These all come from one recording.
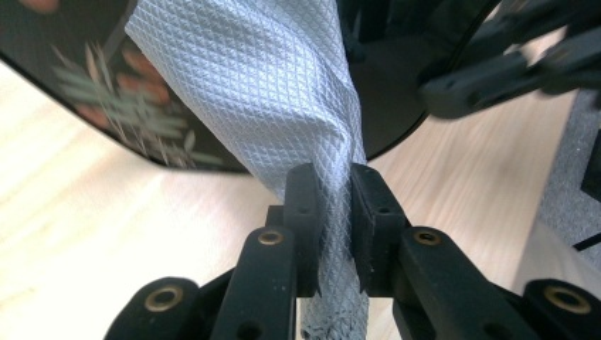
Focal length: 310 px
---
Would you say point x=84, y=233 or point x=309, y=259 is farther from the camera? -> point x=84, y=233
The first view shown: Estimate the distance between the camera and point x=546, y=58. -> 115 millimetres
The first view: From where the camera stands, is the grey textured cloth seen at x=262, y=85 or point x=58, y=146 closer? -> the grey textured cloth seen at x=262, y=85
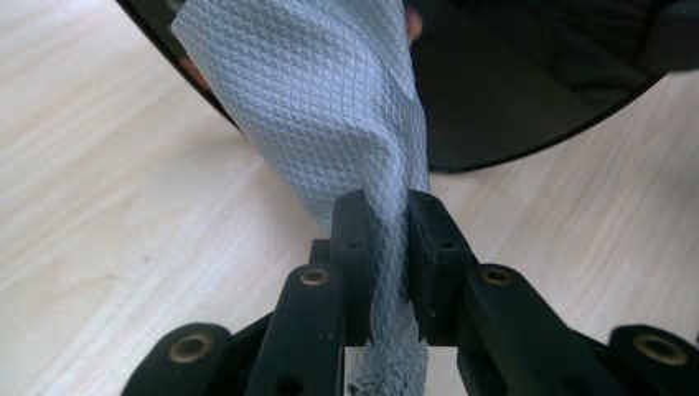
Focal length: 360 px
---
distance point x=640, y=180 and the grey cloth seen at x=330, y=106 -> 218 millimetres
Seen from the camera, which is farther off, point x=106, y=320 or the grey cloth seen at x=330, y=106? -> point x=106, y=320
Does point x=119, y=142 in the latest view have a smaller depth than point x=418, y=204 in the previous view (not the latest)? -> yes
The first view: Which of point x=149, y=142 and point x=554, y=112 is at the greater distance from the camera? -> point x=554, y=112
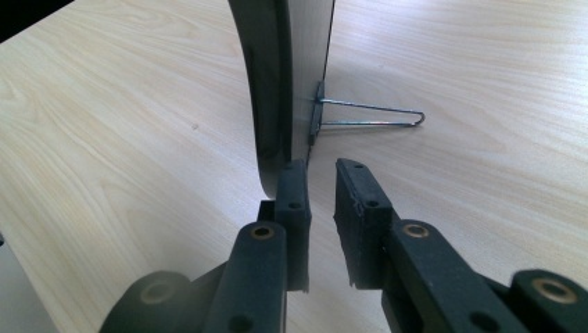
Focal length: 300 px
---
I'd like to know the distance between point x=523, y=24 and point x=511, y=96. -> 87 millimetres
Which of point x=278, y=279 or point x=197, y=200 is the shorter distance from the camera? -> point x=278, y=279
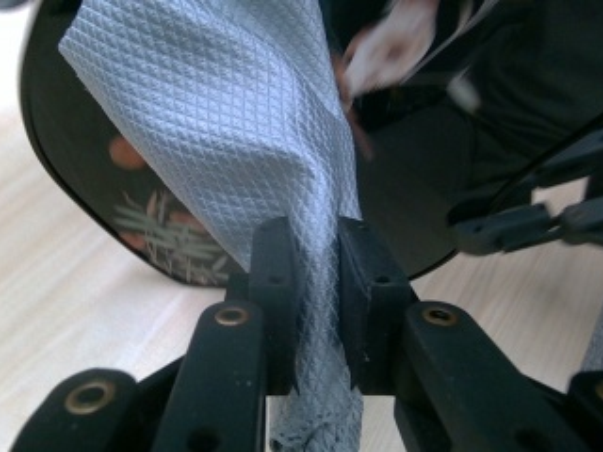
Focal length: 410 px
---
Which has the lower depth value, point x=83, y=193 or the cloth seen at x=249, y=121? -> the cloth seen at x=249, y=121
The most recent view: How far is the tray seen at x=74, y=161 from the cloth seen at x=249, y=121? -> 108 millimetres
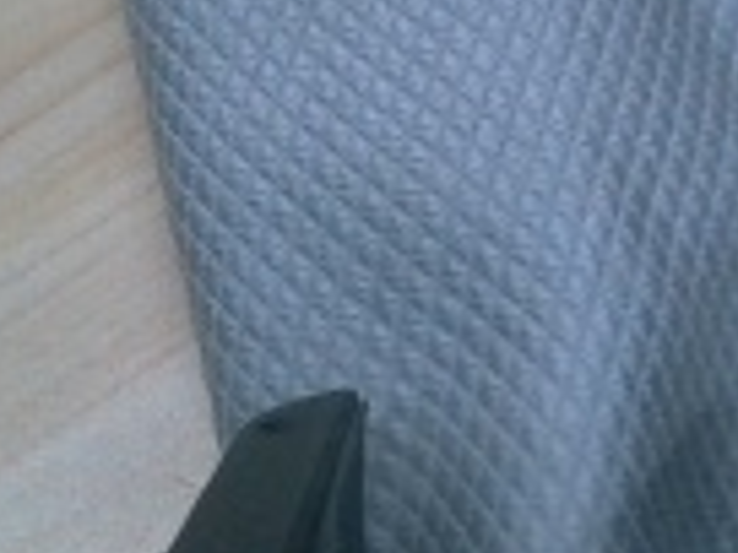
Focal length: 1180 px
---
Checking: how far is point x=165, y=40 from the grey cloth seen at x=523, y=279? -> 43 millimetres
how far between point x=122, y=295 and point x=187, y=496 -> 23 millimetres
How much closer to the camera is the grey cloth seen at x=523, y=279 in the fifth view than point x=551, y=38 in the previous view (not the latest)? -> 27 millimetres
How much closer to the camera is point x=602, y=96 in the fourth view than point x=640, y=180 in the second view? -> 75 millimetres
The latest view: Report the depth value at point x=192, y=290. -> 126 millimetres
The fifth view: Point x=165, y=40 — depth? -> 117 millimetres
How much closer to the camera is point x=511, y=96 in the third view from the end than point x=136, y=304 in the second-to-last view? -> 35 millimetres
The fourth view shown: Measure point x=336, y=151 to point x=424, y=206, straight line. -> 97 millimetres
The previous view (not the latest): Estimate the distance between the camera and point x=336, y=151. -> 101 millimetres
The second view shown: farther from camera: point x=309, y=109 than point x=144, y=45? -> no
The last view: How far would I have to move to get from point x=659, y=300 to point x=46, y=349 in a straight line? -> 65 millimetres
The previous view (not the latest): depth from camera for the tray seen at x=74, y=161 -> 162 millimetres
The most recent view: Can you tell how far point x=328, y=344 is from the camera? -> 102 millimetres
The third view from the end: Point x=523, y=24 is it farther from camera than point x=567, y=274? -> yes
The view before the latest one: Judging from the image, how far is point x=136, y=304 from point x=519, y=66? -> 224 millimetres
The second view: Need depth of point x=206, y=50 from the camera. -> 90 millimetres
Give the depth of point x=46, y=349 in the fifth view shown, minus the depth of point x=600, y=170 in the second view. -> -83 millimetres
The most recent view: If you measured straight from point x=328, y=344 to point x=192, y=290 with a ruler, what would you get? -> 29 millimetres
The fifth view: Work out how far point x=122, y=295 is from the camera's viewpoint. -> 130 millimetres
